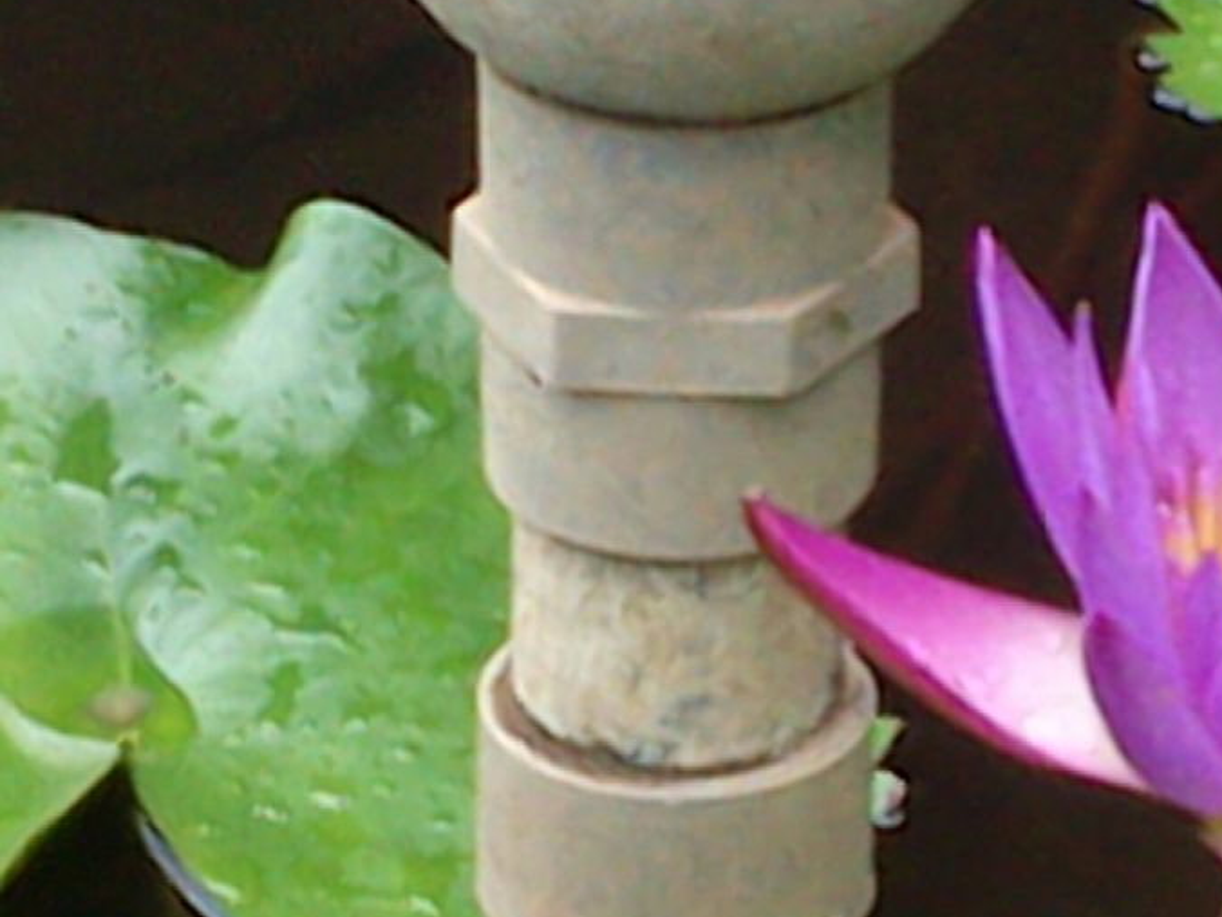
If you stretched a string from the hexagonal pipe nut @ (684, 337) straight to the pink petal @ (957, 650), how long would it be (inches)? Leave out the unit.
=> 4.7
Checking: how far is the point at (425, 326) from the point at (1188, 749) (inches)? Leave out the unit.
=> 13.7
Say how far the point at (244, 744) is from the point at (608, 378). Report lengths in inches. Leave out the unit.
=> 6.3
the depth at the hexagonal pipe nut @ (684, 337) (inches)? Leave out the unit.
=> 26.4
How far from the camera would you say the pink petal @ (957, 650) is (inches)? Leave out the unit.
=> 22.1
